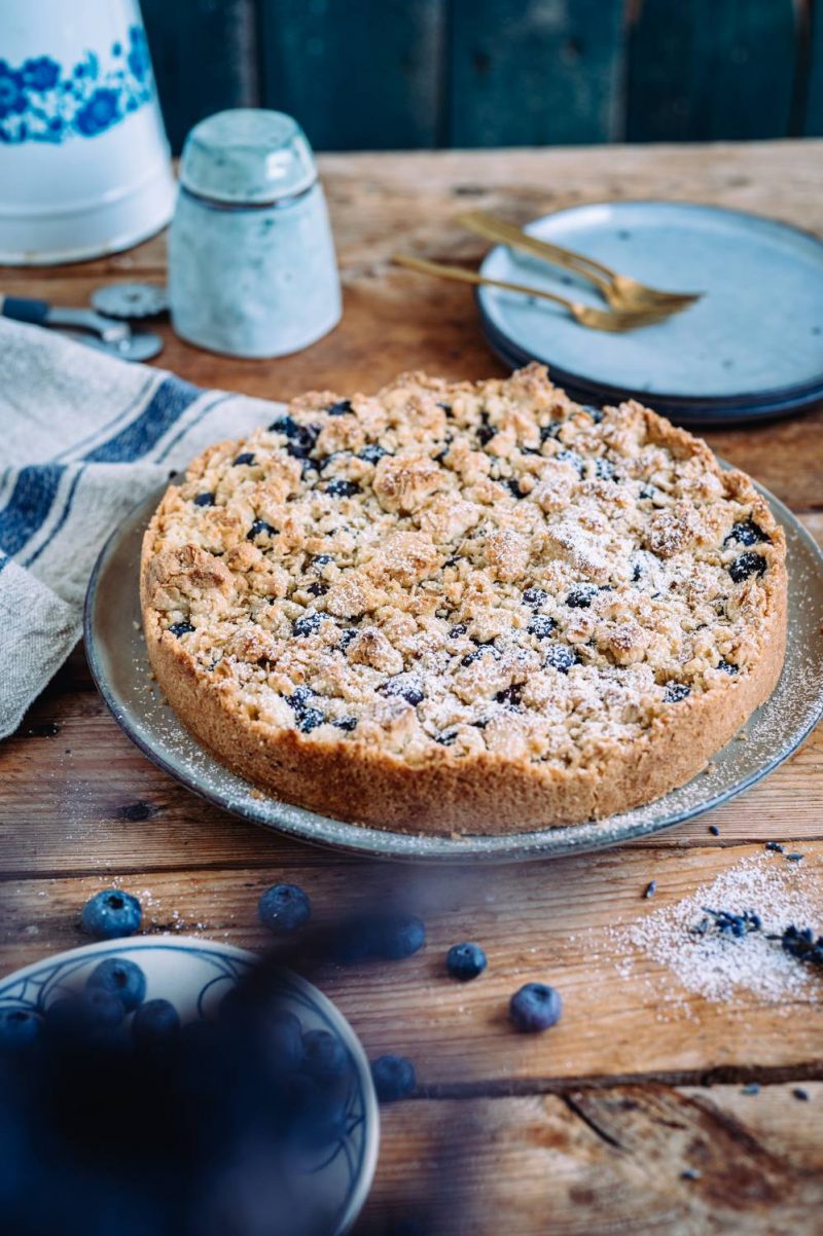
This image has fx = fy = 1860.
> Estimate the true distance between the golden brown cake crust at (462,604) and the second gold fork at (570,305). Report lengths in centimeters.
28.8 cm.
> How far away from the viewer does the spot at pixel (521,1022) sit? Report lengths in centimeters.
67.0 cm.
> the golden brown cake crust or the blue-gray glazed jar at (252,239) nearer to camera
The golden brown cake crust.
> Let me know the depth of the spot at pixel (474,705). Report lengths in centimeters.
71.1 cm.
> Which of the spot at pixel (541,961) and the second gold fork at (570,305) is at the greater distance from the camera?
The second gold fork at (570,305).
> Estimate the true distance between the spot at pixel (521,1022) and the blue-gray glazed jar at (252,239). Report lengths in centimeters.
44.2 cm.
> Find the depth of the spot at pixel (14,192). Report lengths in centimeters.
101.5 cm.
